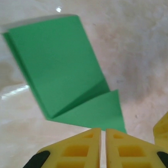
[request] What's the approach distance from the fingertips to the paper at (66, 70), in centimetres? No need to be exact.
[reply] ~11 centimetres
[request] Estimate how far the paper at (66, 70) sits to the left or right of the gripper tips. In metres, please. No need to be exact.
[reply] 0.05 metres left
